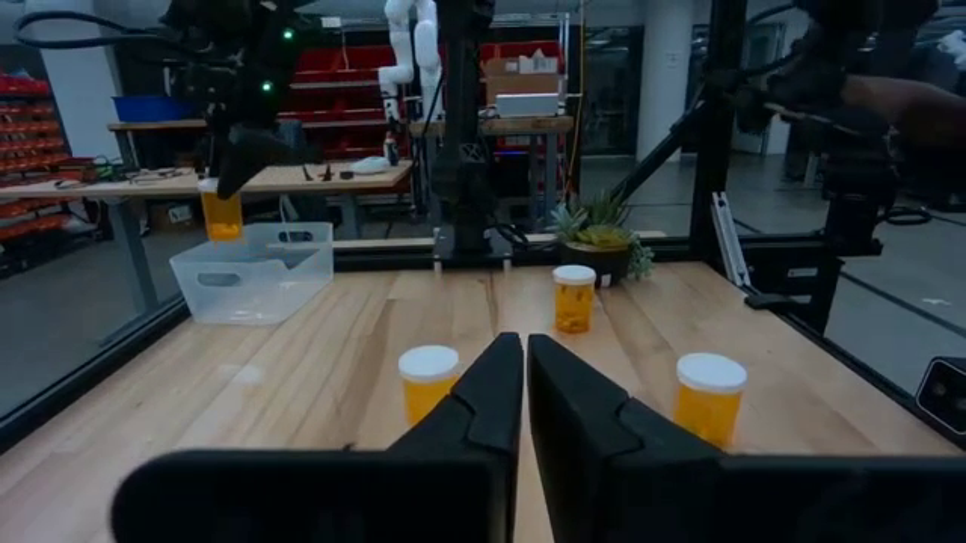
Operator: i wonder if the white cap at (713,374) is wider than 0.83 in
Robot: Yep
